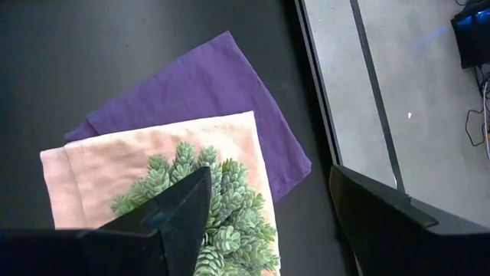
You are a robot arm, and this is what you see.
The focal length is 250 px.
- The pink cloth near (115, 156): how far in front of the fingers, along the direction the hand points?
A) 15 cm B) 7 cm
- A
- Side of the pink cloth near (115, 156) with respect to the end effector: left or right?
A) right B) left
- B
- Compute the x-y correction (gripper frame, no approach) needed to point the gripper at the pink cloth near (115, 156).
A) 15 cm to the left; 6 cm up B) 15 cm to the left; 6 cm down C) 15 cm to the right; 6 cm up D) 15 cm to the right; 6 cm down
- B
